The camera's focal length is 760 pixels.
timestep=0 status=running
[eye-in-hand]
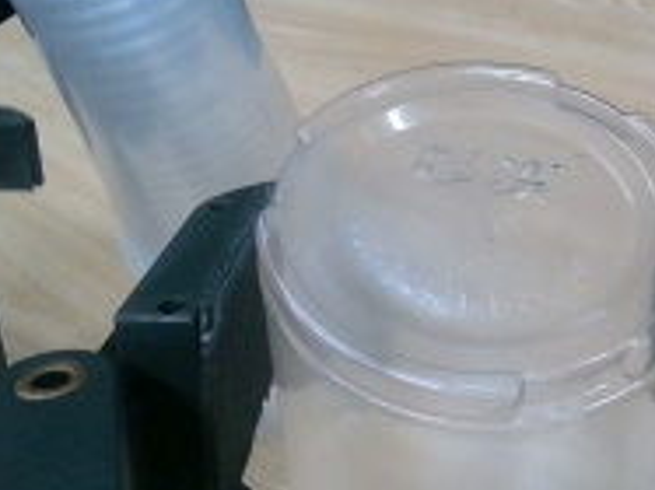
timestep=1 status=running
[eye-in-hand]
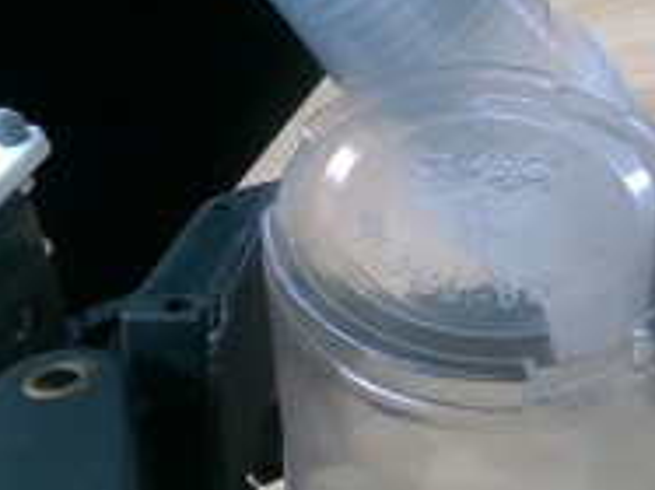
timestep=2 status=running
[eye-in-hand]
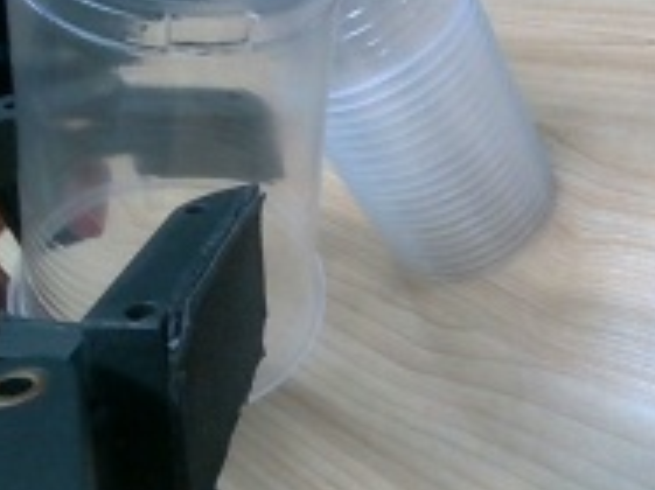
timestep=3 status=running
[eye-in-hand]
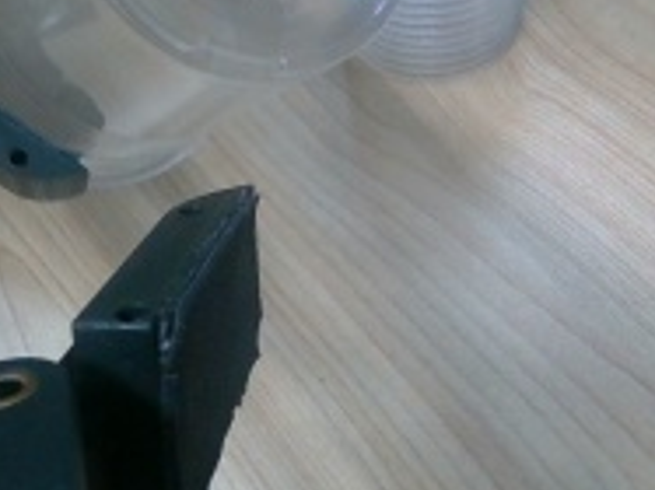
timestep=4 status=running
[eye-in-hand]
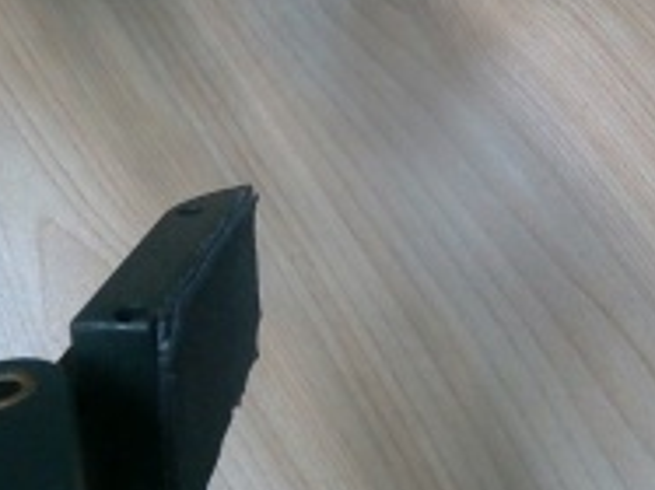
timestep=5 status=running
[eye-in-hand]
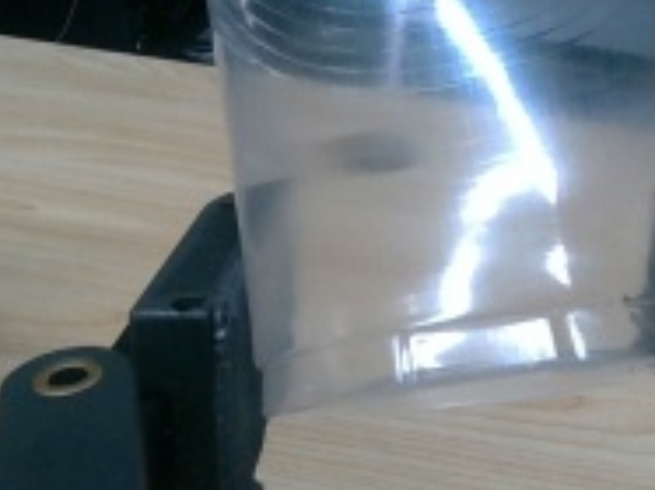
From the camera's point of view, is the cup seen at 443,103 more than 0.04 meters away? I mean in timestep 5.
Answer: Yes
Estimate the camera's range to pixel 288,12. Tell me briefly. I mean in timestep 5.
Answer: Looking through the camera, pixel 288,12 is about 0.077 meters away.
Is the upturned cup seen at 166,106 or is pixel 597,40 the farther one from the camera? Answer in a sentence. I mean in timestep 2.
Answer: From the camera's viewpoint, the farther of the upturned cup seen at 166,106 and pixel 597,40 is pixel 597,40.
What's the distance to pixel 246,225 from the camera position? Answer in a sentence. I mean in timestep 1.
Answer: Seen from the camera, pixel 246,225 lies at a depth of 0.099 meters.
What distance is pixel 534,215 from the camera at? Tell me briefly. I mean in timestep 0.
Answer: The photo places pixel 534,215 at a depth of 0.087 meters.
